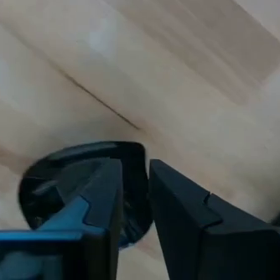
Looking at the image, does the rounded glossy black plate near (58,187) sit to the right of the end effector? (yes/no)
No.
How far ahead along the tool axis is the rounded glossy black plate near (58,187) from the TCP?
5.7cm along the approach axis.
